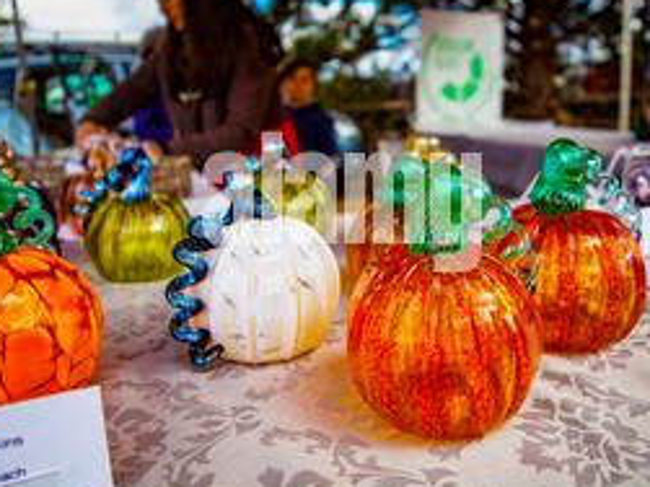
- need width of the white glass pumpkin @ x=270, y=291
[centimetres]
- Roughly 10.3 cm.
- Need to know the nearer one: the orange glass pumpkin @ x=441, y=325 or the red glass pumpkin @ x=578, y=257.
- It's the orange glass pumpkin.
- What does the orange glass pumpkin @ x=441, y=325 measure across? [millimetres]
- Best guess: 104 mm.
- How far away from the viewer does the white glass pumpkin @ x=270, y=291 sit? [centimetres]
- About 47.1 cm from the camera.
